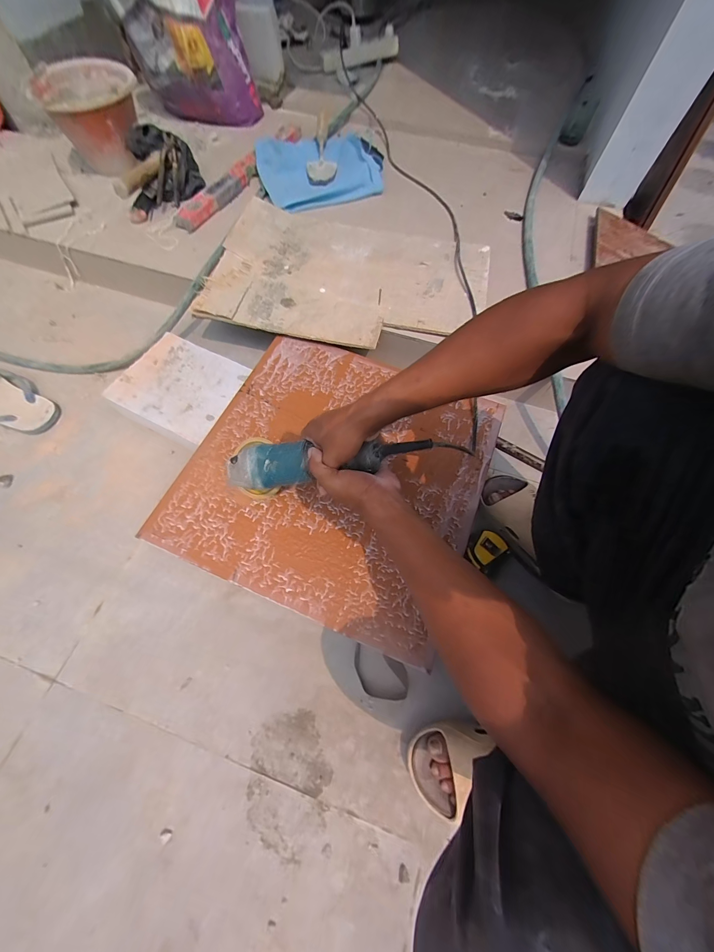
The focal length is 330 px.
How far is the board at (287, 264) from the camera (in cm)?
74.9
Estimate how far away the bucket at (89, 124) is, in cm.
87.5
